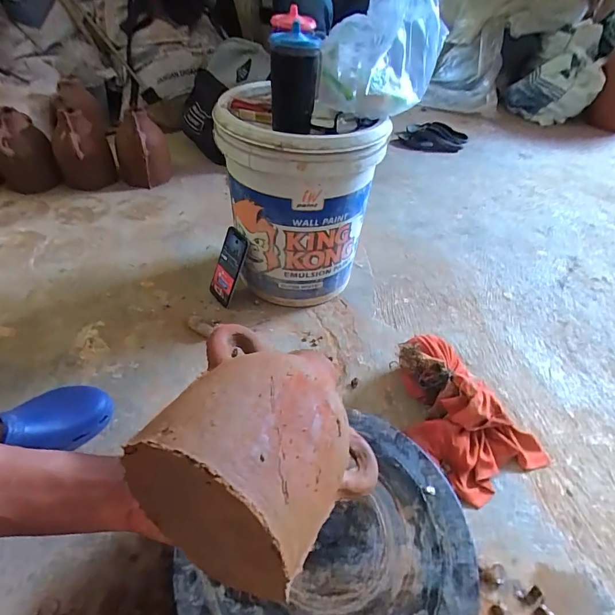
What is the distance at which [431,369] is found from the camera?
2.266 ft

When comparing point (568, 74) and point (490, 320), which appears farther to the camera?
point (568, 74)

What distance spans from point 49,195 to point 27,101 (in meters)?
0.427

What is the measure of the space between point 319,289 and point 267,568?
60.9 centimetres

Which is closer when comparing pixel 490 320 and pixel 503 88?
pixel 490 320

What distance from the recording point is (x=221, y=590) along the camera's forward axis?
41.3 centimetres

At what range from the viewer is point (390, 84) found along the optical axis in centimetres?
63.2

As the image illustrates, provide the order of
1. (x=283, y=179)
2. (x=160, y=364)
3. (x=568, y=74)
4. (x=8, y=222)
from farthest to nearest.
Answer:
1. (x=568, y=74)
2. (x=8, y=222)
3. (x=160, y=364)
4. (x=283, y=179)

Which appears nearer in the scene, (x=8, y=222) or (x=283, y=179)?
(x=283, y=179)

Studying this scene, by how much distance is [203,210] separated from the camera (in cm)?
110.3

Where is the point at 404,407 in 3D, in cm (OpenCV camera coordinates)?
(17.2, 17.6, 68.9)

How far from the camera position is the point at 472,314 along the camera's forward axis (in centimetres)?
86.9

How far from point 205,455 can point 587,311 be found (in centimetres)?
97.3

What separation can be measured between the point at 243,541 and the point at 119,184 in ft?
3.893

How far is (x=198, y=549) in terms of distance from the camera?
311 mm

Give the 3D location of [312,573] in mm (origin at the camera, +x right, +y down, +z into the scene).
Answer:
(5, 293, 430)

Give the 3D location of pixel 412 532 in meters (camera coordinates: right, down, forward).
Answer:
(0.126, 0.271, 0.470)

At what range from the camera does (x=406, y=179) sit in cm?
130.6

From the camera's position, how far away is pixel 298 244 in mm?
743

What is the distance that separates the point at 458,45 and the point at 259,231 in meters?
1.657

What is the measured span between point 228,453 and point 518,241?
109.1 centimetres

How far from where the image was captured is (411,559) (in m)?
0.449

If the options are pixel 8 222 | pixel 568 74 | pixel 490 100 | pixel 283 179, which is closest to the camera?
pixel 283 179
